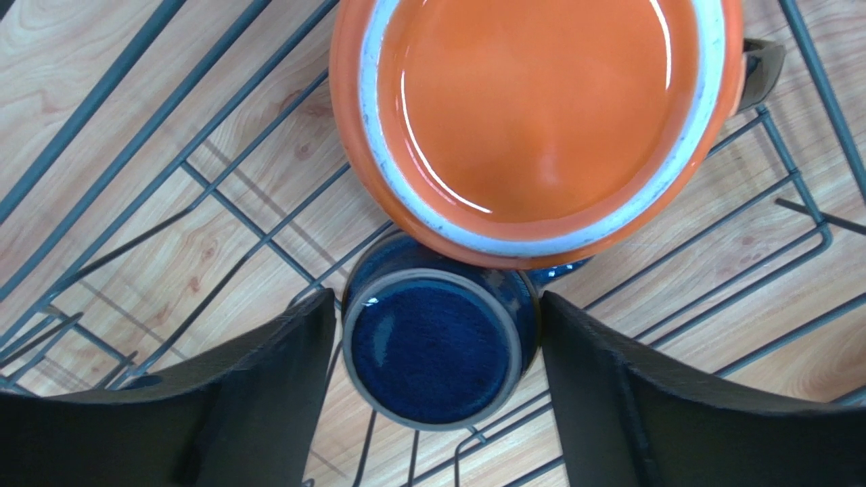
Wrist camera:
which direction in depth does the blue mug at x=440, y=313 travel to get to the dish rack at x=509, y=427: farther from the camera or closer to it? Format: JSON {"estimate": "farther"}
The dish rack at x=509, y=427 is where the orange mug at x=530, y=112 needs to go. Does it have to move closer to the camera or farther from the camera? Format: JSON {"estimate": "farther"}
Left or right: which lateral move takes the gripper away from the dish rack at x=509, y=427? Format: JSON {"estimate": "left"}
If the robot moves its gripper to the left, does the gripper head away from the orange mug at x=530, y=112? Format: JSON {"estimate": true}
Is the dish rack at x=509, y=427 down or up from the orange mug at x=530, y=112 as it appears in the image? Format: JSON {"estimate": "down"}
